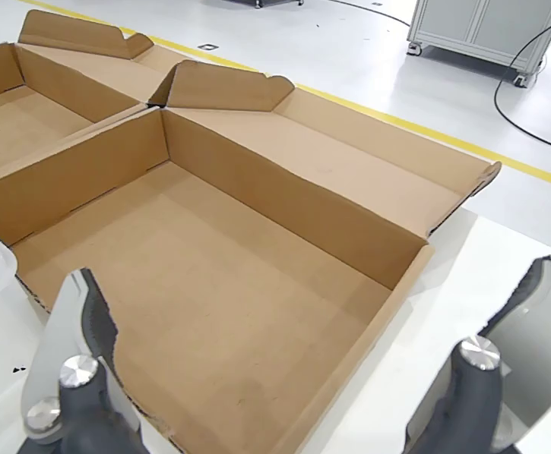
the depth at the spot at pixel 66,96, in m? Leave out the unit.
0.518
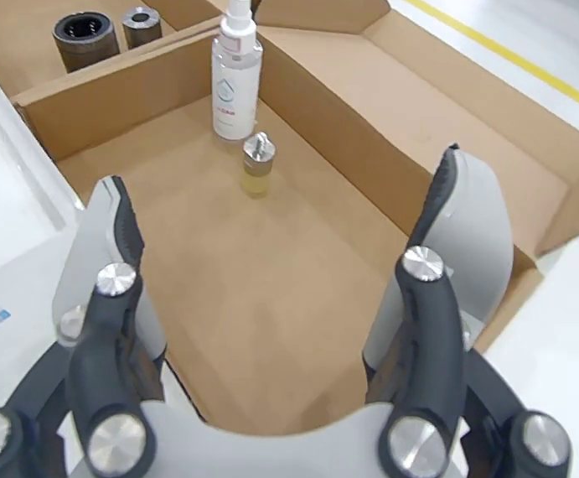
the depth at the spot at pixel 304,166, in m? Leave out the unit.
0.367
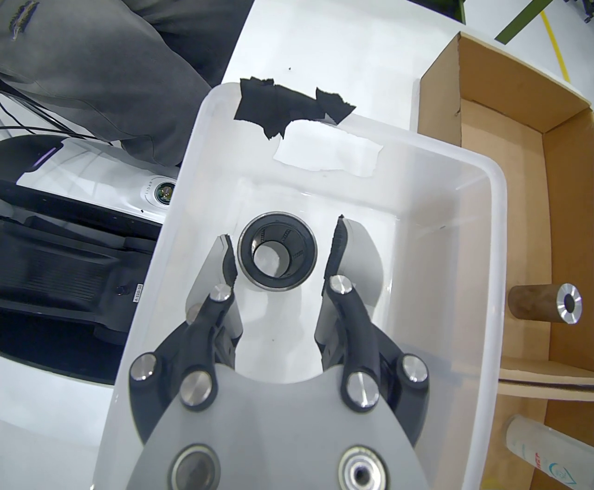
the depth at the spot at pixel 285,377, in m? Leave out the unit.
0.189
